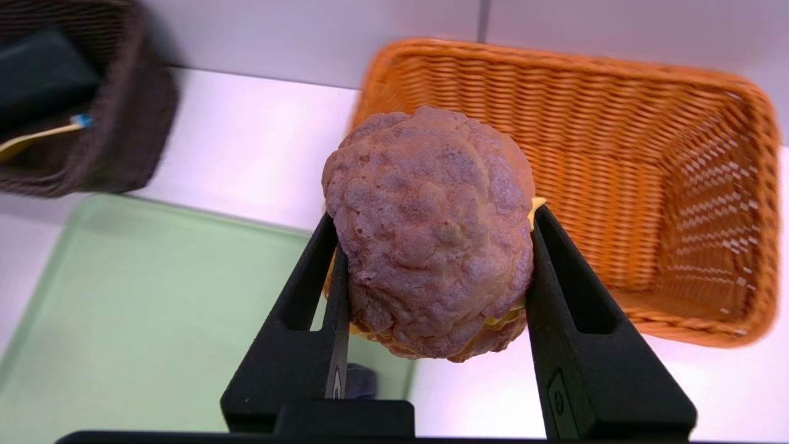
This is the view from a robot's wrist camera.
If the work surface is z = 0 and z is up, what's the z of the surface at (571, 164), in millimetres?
16 mm
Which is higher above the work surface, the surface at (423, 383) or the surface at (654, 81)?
the surface at (654, 81)
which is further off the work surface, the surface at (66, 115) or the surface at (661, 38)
the surface at (661, 38)
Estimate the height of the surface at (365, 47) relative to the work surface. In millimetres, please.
68 mm
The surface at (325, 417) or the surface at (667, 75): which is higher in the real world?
the surface at (325, 417)
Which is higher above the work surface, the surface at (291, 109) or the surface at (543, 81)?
the surface at (543, 81)
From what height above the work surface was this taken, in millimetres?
359 mm
